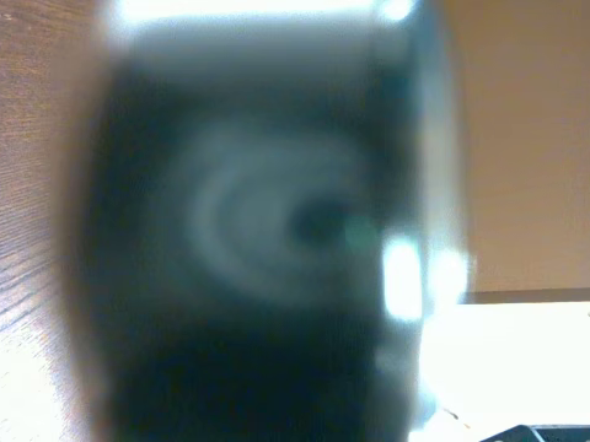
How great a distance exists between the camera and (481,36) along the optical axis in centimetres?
75.1

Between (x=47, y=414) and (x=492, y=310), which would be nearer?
(x=47, y=414)

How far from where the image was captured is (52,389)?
0.258 m

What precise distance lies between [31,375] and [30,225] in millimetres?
89

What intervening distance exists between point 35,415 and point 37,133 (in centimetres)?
17.3

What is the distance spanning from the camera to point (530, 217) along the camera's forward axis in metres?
0.834

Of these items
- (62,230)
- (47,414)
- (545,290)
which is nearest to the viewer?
(47,414)

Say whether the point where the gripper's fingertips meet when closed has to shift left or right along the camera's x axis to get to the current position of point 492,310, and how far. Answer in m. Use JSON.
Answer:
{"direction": "right", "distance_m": 0.463}

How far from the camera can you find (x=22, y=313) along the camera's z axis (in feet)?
0.800

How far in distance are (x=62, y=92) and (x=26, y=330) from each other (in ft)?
0.536

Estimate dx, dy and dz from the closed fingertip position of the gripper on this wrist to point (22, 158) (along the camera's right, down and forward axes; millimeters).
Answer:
(-173, -72, 162)

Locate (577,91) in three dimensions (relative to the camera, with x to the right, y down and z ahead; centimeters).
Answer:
(56.2, -25.9, 74.7)

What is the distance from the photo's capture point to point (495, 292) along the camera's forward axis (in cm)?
89.9

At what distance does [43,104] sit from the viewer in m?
0.276

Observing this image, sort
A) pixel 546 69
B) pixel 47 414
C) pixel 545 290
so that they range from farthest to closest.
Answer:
pixel 545 290 → pixel 546 69 → pixel 47 414

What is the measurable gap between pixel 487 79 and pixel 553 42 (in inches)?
5.44

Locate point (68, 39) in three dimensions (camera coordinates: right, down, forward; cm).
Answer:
(-16.6, -13.3, 30.6)

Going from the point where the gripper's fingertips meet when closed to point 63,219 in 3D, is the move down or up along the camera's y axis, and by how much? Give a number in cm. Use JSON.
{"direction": "up", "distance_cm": 3.5}

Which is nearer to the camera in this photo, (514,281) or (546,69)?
(546,69)

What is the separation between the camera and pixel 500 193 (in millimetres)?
828

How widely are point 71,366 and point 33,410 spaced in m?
0.034

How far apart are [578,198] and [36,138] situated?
94.1cm

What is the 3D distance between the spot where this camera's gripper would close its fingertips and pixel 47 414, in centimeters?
23.8

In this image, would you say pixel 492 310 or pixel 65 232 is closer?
pixel 65 232

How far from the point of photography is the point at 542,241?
33.36 inches

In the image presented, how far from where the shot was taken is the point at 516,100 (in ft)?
2.529

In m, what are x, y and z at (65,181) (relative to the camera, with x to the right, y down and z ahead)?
(-0.157, -0.028, 0.287)
